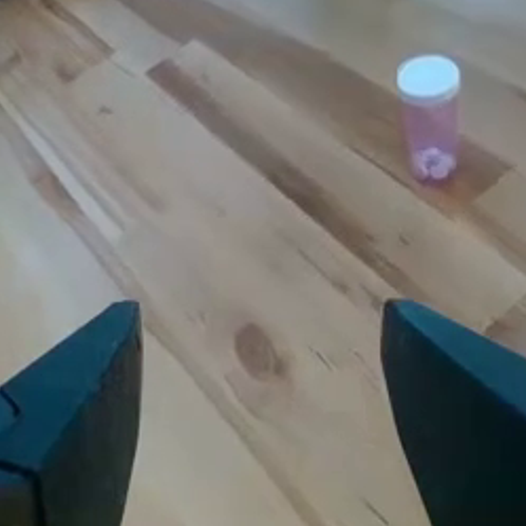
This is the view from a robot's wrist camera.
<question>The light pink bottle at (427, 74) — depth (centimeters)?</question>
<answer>It's about 29.9 cm away.</answer>
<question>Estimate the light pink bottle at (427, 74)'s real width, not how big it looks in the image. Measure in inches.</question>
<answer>It's about 0.9 in across.</answer>
